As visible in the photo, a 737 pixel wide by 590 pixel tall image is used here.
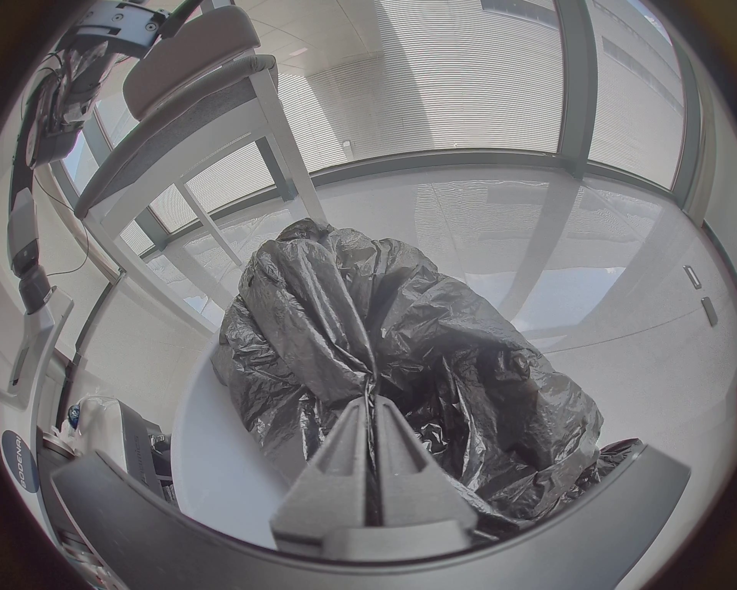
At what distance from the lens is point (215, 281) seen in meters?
0.62

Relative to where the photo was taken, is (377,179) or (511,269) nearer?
(511,269)

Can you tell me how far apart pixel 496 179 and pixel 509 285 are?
1.853ft

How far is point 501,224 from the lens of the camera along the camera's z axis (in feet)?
1.55

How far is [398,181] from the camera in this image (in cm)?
76.5

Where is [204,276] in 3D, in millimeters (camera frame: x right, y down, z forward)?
(-675, -78, 673)

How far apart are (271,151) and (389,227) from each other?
0.69 metres

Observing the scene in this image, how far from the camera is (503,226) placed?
47.0 centimetres

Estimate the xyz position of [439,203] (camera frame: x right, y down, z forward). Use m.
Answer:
(0.236, -0.305, 0.599)

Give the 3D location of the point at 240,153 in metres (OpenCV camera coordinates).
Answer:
(-0.664, -0.737, 0.779)

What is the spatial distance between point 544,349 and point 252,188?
1.37 metres

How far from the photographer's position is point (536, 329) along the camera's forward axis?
0.29m

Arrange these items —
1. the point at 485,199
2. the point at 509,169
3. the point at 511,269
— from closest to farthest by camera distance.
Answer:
the point at 511,269 → the point at 485,199 → the point at 509,169

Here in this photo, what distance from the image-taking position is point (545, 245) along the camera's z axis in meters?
0.40

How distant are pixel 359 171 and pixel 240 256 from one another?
641 millimetres

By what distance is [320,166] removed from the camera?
0.89 meters

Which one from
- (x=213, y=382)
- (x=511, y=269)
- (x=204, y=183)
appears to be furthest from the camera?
(x=204, y=183)

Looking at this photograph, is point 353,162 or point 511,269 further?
point 353,162

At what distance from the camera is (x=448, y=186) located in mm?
660

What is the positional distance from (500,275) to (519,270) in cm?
5.0

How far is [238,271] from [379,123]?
2.837 ft

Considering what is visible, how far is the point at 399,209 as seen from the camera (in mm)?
621

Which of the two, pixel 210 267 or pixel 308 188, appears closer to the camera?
pixel 308 188
